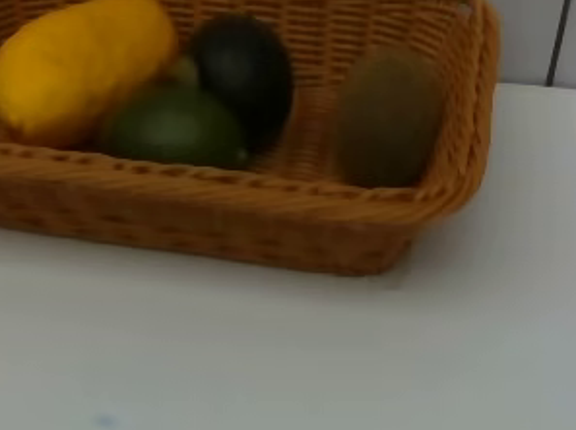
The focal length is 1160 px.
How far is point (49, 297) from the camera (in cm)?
54.2
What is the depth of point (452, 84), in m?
0.59
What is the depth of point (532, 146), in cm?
62.7
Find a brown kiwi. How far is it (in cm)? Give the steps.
Pixel: (392, 99)
Edge pixels: (338, 118), (441, 118)
Span in pixels = 441 - 338 = 103 px
True span ≈ 5.0 cm
Depth = focal length × true span / span in pixels = 1160 × 5.0 / 103 = 56.3 cm
